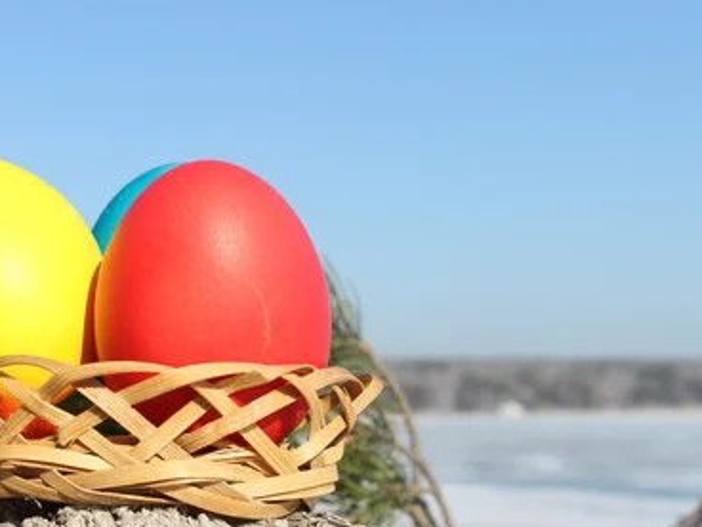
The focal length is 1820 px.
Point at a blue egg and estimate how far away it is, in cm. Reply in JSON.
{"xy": [124, 205], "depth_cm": 39.1}
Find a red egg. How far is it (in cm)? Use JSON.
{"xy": [212, 285], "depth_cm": 33.3}
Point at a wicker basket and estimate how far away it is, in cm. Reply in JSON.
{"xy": [138, 447], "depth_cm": 31.5}
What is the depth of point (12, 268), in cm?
34.5
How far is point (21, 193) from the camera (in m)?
0.357
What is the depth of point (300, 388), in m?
0.322
